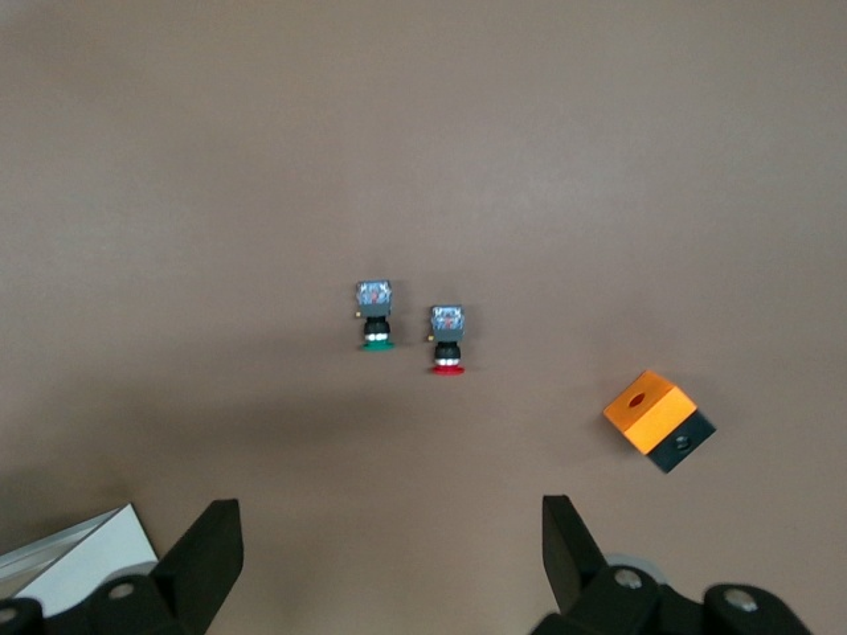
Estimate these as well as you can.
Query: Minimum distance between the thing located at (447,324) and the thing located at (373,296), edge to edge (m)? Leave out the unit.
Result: 0.043
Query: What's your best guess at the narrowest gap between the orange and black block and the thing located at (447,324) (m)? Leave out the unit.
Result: 0.163
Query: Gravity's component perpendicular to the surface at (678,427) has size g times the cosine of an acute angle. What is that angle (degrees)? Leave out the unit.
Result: 6
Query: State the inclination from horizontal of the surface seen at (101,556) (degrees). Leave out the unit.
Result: 87
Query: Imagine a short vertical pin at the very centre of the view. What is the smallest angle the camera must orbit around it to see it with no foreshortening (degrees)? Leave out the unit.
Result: 81
